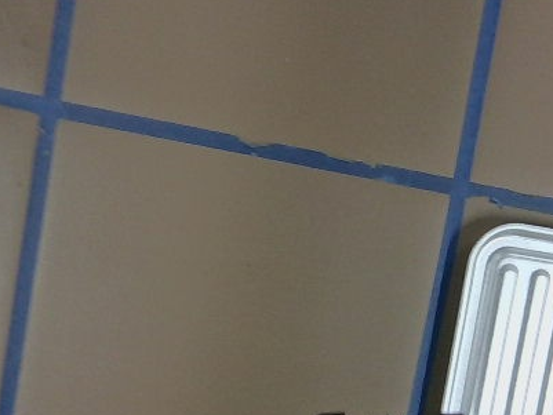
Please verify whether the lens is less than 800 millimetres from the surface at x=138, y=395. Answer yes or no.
Yes

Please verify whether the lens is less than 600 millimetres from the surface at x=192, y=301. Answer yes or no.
Yes

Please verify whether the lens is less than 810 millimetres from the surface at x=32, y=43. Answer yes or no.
Yes

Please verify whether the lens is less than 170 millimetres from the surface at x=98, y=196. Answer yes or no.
No

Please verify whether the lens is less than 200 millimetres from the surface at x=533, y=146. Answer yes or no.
No

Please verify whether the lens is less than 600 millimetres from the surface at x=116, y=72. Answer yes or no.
Yes

